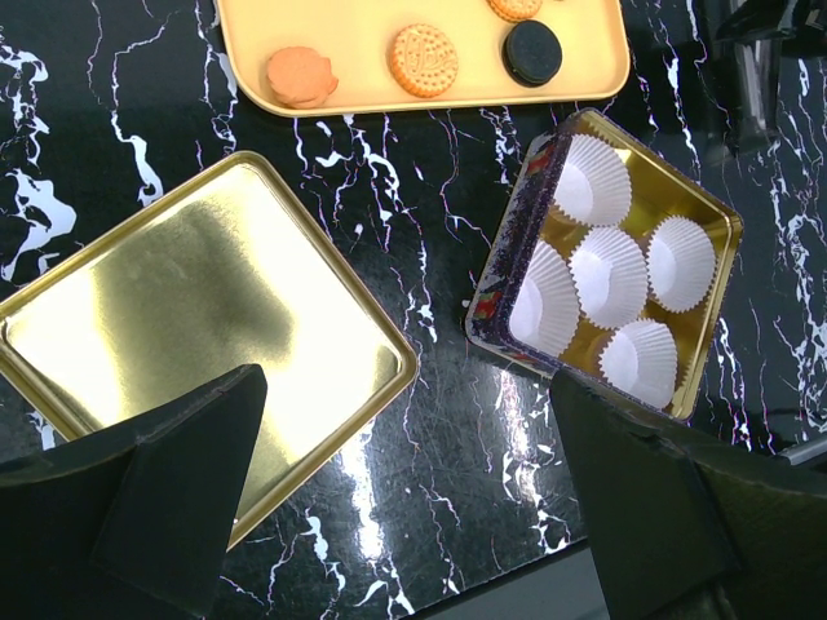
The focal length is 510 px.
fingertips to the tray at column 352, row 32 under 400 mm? Yes.
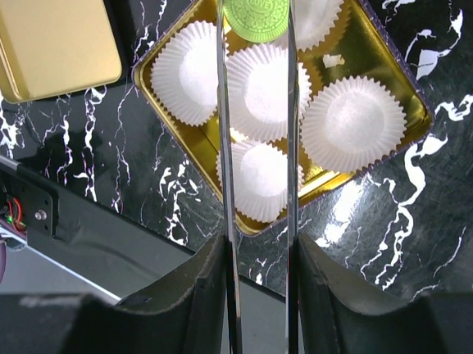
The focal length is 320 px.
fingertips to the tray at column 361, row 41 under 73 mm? No.
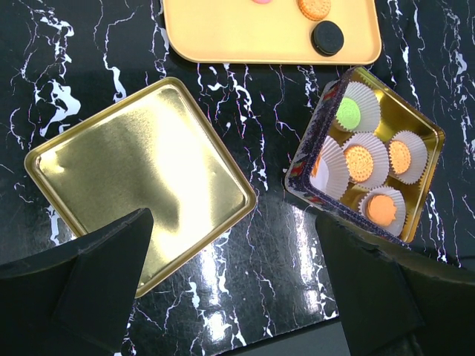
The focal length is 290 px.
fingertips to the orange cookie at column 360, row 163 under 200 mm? No.
